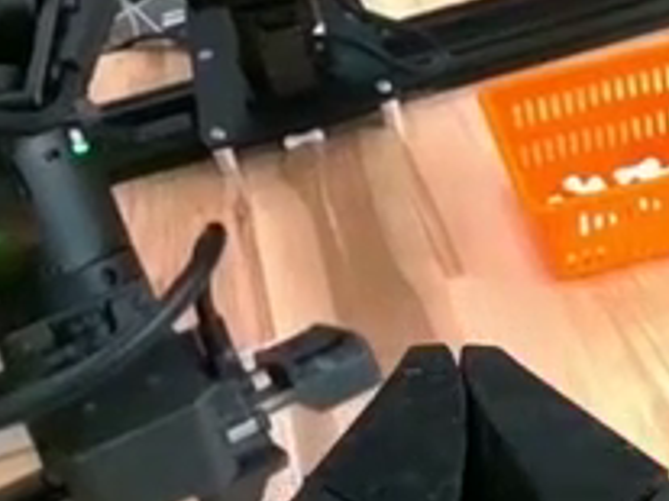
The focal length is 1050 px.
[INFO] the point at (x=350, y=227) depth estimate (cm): 57.6
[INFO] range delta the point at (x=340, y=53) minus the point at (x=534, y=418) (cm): 58.4
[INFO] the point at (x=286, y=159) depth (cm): 64.4
